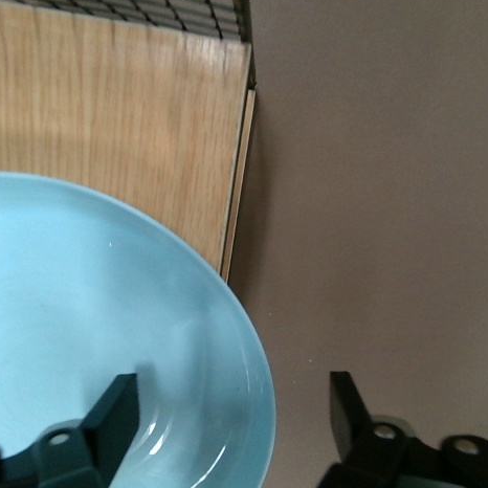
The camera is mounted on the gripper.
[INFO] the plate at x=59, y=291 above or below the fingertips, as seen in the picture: above
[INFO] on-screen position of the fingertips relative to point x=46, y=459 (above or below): above
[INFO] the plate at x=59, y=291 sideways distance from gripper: 2.6 inches left
